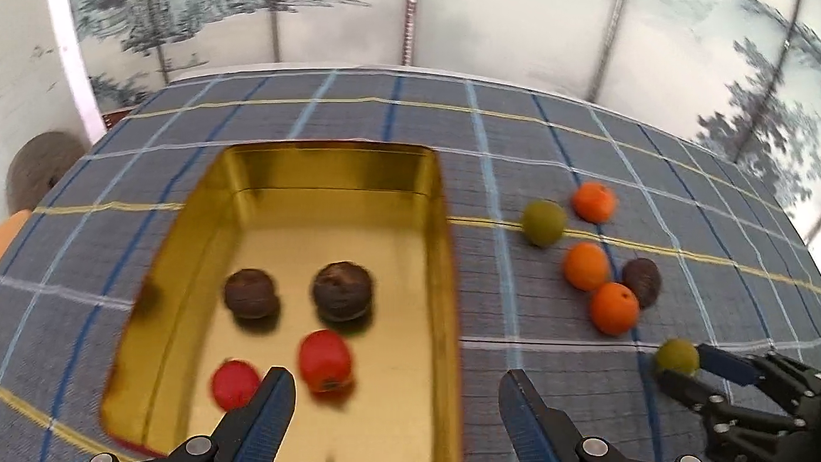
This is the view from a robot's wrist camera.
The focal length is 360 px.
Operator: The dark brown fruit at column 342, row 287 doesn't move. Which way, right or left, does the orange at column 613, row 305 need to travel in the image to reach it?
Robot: left
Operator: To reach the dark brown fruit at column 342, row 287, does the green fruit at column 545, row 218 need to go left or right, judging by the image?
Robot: left
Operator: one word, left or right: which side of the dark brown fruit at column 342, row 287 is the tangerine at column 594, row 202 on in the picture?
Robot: right
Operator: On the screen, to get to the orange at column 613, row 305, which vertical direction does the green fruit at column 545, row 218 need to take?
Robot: down
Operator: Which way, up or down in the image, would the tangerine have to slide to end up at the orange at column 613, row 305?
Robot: down
